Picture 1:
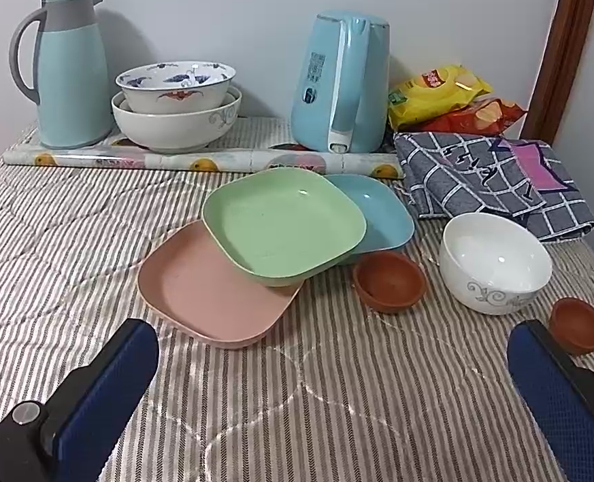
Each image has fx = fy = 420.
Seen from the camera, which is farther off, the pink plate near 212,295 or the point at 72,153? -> the point at 72,153
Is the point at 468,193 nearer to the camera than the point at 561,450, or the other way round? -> The point at 561,450, I think.
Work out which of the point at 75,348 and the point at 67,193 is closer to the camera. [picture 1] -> Should be the point at 75,348.
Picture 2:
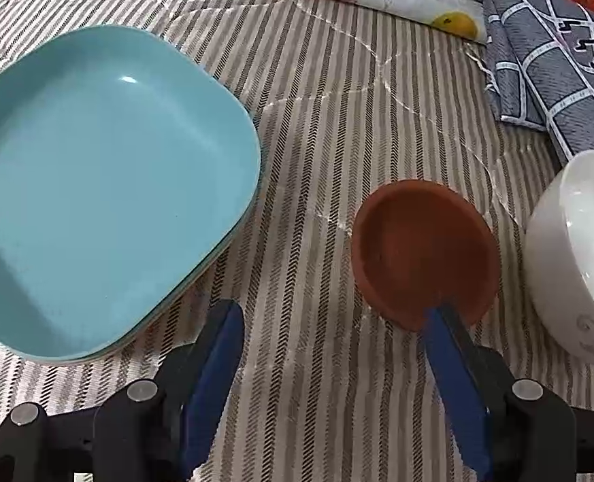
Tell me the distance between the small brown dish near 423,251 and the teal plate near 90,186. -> About 158 mm.
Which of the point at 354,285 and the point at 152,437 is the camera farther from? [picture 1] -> the point at 354,285
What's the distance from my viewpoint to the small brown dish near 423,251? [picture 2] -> Looks like 189 mm.
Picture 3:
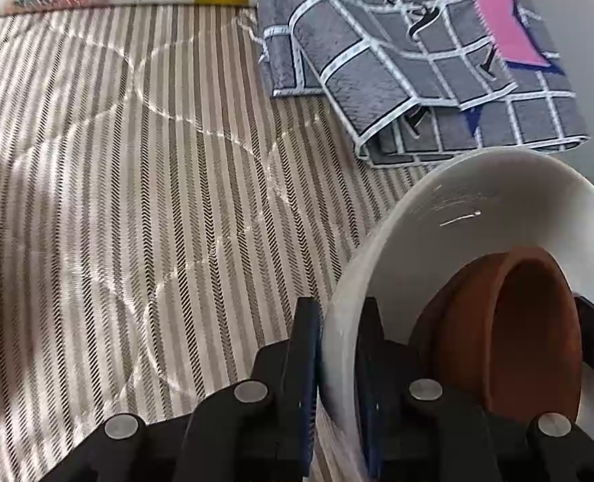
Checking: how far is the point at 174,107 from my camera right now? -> Roughly 232 mm from the viewpoint.
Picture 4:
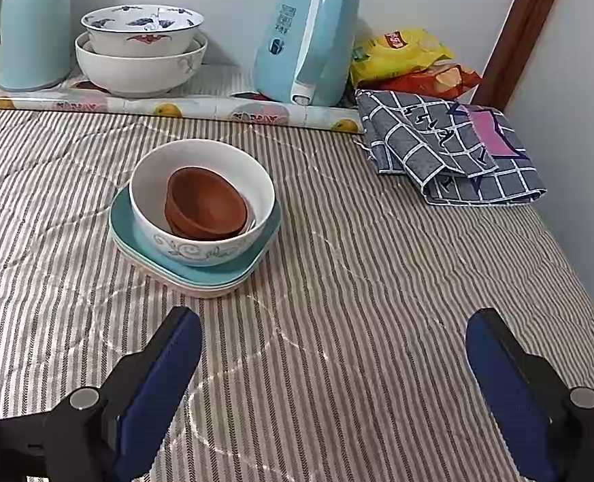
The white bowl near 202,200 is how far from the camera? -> I'd say 354 mm.
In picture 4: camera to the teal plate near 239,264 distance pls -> The teal plate near 239,264 sits about 342 mm away.
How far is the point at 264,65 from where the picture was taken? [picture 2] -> Roughly 244 mm from the viewpoint.
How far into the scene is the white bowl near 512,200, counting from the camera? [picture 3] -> 126 mm from the camera.
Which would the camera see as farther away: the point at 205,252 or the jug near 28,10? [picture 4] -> The jug near 28,10, by depth.
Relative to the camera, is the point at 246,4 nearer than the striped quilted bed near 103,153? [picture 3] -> no
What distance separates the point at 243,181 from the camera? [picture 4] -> It's roughly 373 mm from the lens.
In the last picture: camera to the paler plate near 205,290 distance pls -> About 326 mm.
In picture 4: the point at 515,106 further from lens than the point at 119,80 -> yes
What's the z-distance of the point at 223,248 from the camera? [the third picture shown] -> 207 mm from the camera.
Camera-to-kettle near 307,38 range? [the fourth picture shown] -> That's 512 mm.
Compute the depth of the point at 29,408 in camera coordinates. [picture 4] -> Roughly 245 mm from the viewpoint.
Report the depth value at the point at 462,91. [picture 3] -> Looks like 260 mm.
